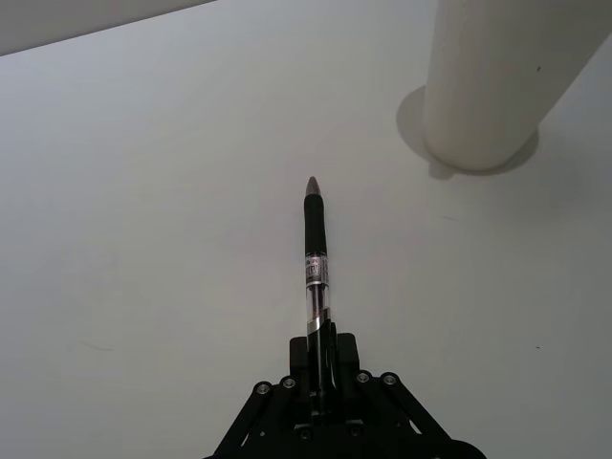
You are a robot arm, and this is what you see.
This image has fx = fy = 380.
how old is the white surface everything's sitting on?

i can't tell its age from a photo.

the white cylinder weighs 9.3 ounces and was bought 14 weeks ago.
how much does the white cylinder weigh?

9.3 ounces

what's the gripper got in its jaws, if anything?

it's holding a pen with a black grip and a clear section.

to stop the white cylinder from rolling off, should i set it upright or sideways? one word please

upright

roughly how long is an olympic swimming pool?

an olympic swimming pool is 50 metres long.

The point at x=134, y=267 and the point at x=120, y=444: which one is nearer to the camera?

Between the point at x=134, y=267 and the point at x=120, y=444, the one more in the foreground is the point at x=120, y=444.

